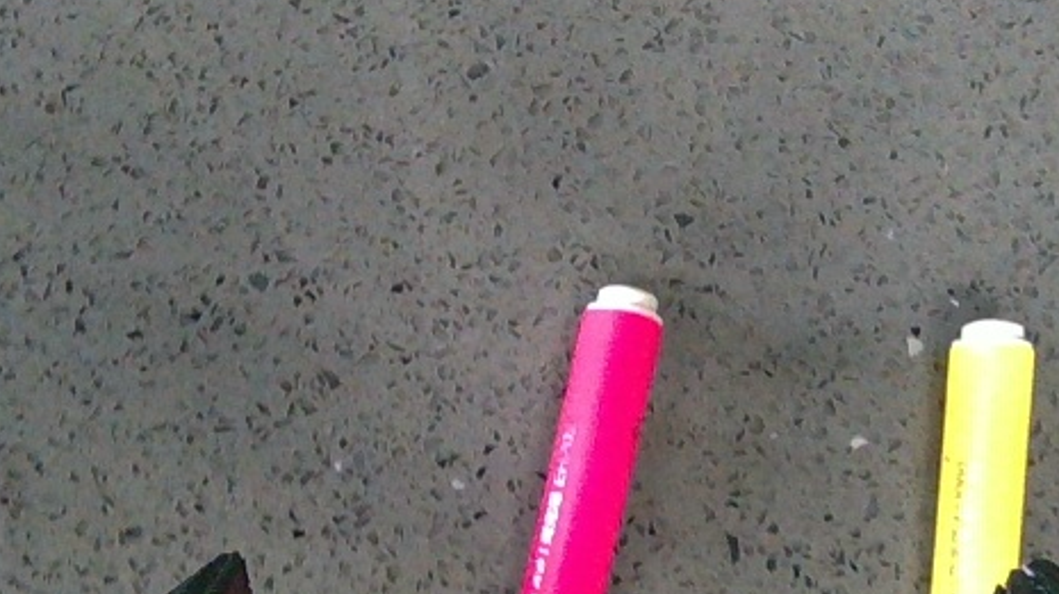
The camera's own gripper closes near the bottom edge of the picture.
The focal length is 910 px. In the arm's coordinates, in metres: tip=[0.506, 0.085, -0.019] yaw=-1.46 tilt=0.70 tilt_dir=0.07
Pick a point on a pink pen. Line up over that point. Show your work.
Pink pen: pixel (579, 563)
Spot straight below the gripper: (563, 568)
Error right in the picture ≈ 0.002 m
Error up in the picture ≈ 0.002 m
Picture right, in the arm's axes = (cos(yaw), sin(yaw)) = (cos(-1.46), sin(-1.46)) = (0.111, -0.994)
Picture up, in the arm's axes = (-sin(yaw), cos(yaw)) = (0.994, 0.111)
Move = error right × picture right + error up × picture up = 0.002 × (0.111, -0.994) + 0.002 × (0.994, 0.111) = (0.002, -0.002) m
Goal = tip + move = (0.506, 0.085) + (0.002, -0.002) = (0.508, 0.083) m
Distance to move = √(0.002² + (-0.002)²) = 0.003 m
Already lined up (within 0.02 m)? 0.003 < 0.02, so yes
